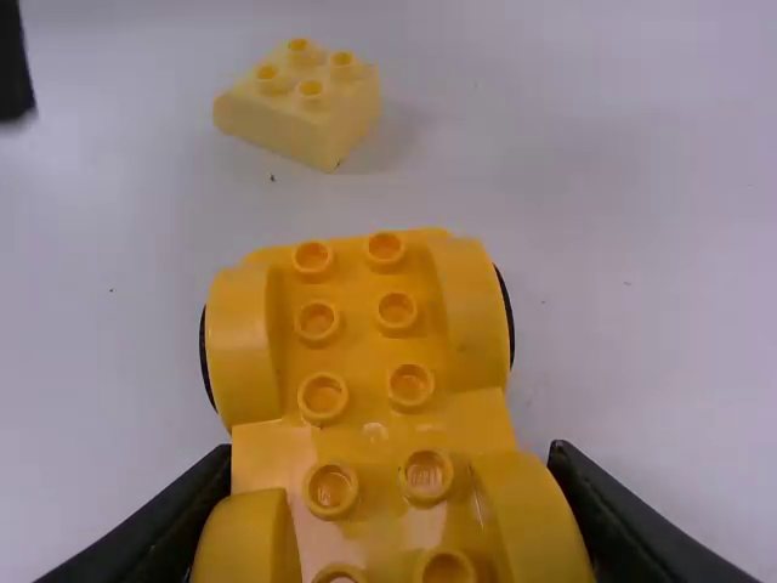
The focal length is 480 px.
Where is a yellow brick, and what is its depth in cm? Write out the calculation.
Position in the image: (296, 107)
Edge pixels: (246, 76), (374, 127)
Size in pixels = sqrt((374 - 246)^2 + (127 - 76)^2) = 138 px
Actual size ≈ 4.4 cm
Depth = focal length * actual size / size in pixels = 480 * 4.4 / 138 = 15.3 cm
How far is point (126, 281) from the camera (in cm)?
13.4
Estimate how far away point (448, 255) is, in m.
0.097
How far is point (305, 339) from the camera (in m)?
0.094
